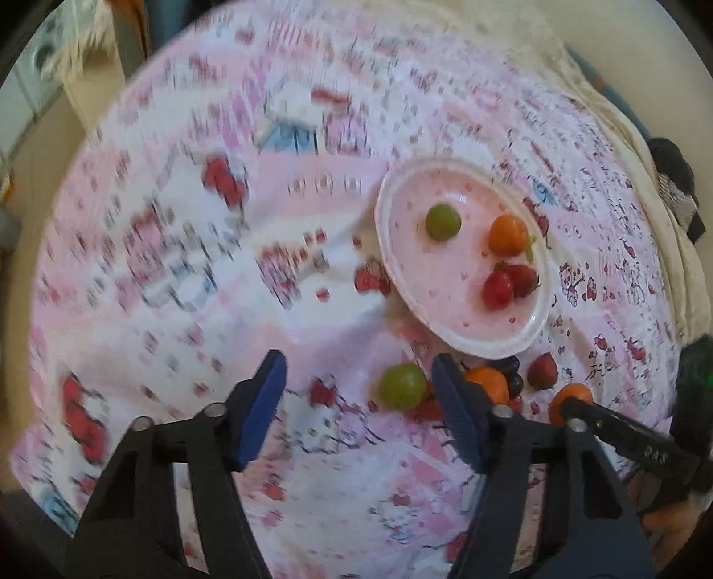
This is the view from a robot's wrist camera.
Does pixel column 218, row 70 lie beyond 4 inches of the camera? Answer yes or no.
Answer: yes
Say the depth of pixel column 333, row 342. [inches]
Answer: It's roughly 6.6 inches from the lens.
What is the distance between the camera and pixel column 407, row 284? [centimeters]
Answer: 20.1 centimeters or so.
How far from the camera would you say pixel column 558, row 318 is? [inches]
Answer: Looks like 9.0 inches.
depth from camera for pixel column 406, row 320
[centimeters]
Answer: That's 19.7 centimeters.
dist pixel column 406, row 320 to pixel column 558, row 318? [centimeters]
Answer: Looks like 17.7 centimeters.
